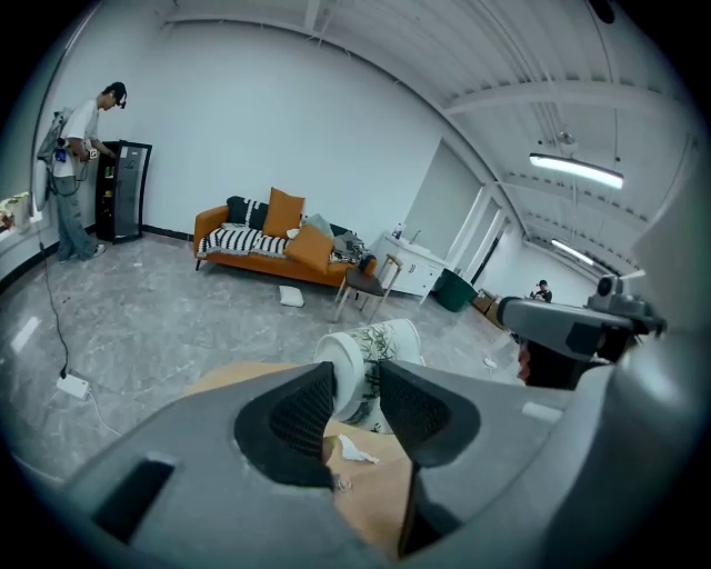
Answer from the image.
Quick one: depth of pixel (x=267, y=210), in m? 1.656 m
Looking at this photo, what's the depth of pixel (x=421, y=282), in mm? 2430 mm
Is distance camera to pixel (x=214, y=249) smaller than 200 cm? Yes
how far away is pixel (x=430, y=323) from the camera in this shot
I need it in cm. 215.2 cm
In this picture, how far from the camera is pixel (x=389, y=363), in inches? 3.7 in
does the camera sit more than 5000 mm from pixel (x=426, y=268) No
